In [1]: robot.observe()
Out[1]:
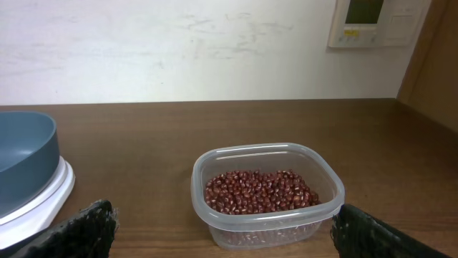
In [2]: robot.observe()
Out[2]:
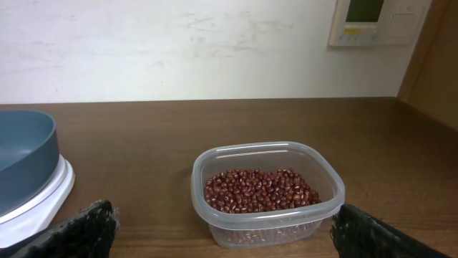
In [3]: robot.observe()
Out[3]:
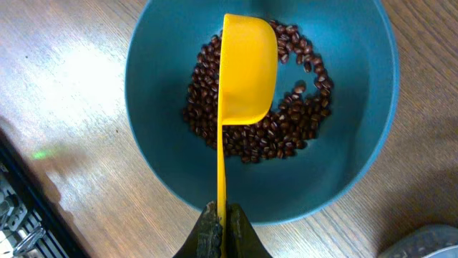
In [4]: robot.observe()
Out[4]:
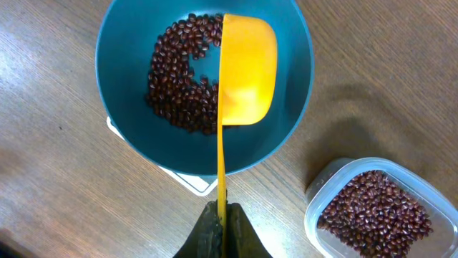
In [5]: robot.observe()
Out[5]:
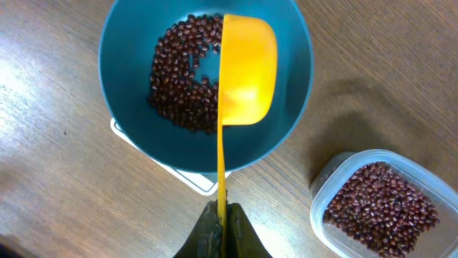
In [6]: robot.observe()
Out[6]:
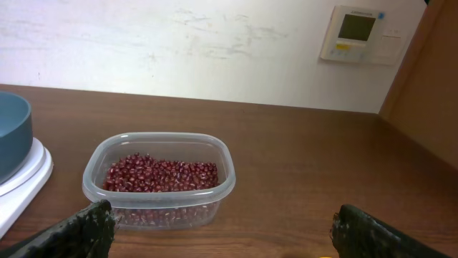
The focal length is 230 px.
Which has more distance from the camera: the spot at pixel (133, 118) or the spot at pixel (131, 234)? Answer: the spot at pixel (133, 118)
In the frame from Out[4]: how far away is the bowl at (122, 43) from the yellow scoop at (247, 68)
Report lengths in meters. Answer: 0.134 m
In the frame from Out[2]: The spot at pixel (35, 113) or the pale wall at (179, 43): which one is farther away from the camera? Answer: the pale wall at (179, 43)
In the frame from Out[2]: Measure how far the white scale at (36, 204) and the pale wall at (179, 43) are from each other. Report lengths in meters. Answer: 0.418 m
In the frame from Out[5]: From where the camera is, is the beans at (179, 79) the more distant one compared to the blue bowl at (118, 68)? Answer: yes
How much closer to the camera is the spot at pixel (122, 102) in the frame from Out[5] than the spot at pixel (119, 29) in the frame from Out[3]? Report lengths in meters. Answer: 0.085 m
